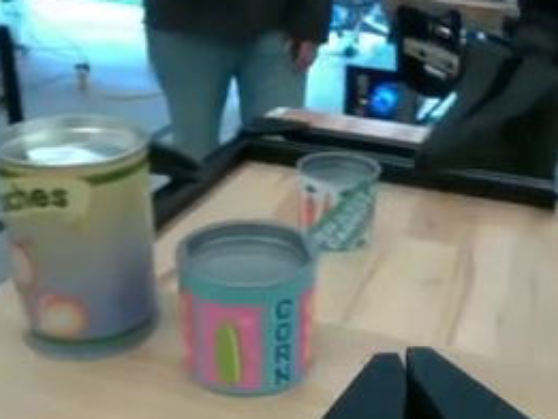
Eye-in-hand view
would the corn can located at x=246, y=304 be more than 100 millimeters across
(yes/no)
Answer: no
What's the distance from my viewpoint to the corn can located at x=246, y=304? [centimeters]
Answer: 29.2 centimeters
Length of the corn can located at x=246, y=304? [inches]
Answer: 3.2 inches
